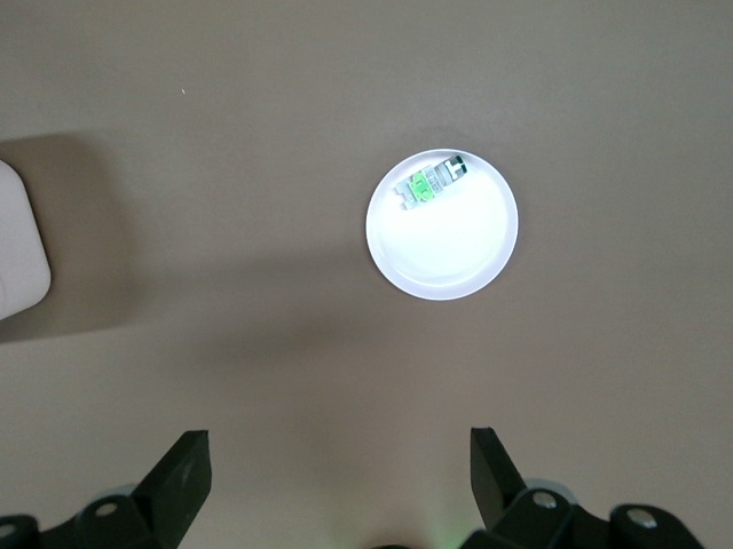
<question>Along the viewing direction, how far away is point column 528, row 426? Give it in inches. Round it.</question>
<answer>24 inches</answer>
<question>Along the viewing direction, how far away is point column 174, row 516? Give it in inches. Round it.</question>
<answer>5 inches</answer>
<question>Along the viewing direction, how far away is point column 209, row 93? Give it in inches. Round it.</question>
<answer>21 inches</answer>
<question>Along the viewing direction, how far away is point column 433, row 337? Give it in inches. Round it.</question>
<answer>23 inches</answer>
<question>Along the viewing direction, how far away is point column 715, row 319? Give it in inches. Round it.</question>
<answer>22 inches</answer>
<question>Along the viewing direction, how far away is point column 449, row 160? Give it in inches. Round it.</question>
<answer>20 inches</answer>
